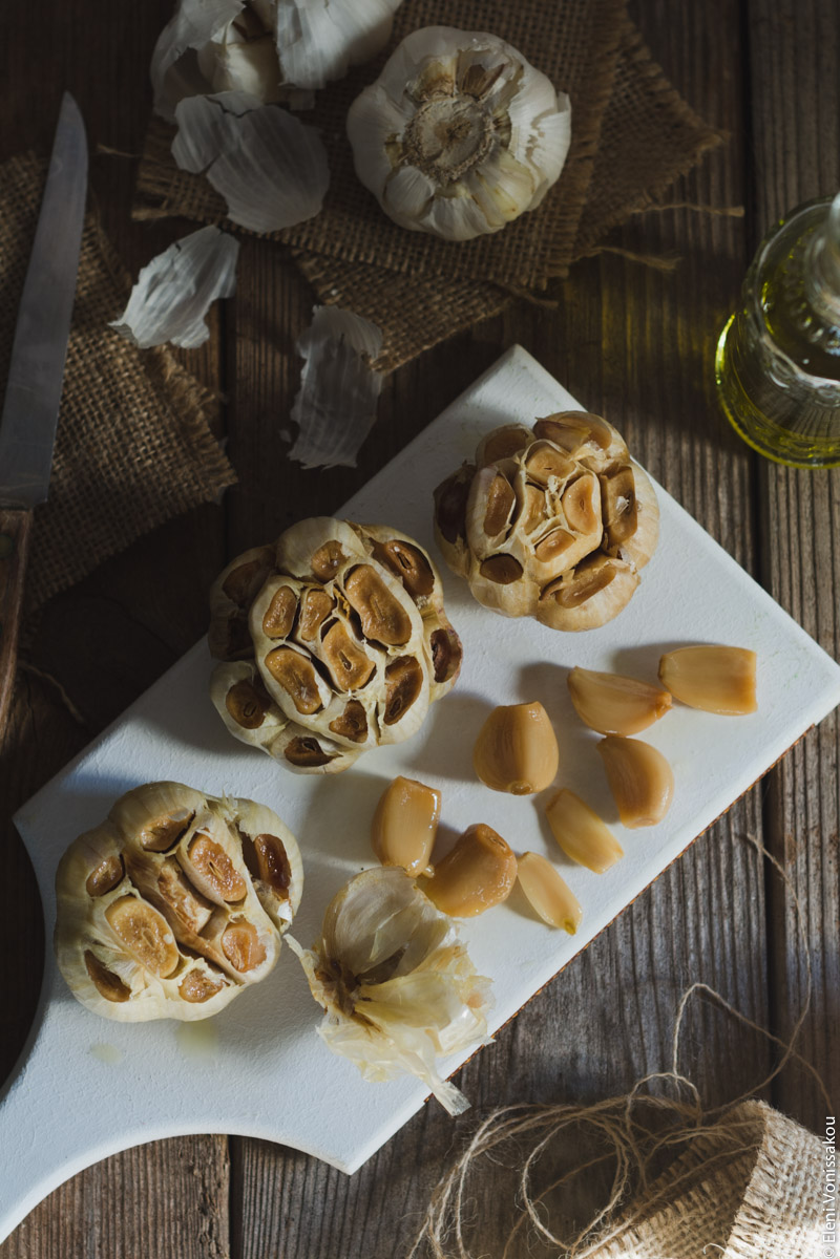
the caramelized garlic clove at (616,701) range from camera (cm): 42.0
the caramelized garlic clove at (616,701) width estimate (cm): 1.5
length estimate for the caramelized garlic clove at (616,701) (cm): 2.5
